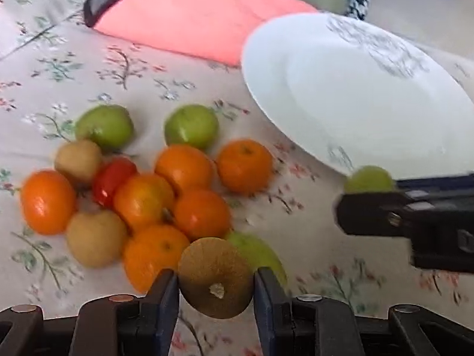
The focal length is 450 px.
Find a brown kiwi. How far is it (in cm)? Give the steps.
Location: (216, 280)
Edges: (210, 316), (219, 238)
Span in pixels = √((219 - 210)² + (316 - 238)²) = 79 px
Physical span ≈ 2.5 cm
Distance = focal length · physical span / span in pixels = 450 · 2.5 / 79 = 14.2 cm
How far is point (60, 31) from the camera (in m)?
0.362
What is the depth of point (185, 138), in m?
0.256
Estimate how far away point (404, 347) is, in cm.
8.2
